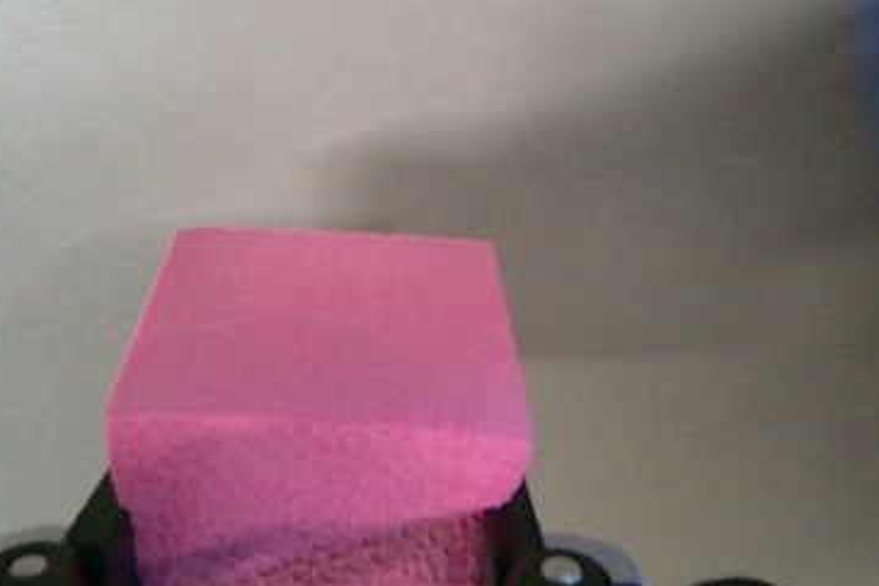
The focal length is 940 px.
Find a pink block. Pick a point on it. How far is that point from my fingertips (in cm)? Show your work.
Where the fingertips would meet: pixel (319, 515), depth ≈ 16.4 cm
Pink block: pixel (318, 405), depth ≈ 12.5 cm
Ahead = object depth - fingertip depth = 12.5 - 16.4 = -3.9 cm
Right of the fingertips ≈ 0.2 cm
Down from the fingertips ≈ -3.0 cm
Straight-line distance = √(ahead² + right² + down²) = √((-3.9)² + 0.2² + (-3.0)²) = 4.9 cm
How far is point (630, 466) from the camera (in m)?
0.26
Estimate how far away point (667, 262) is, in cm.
24.0
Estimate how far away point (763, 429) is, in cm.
25.3
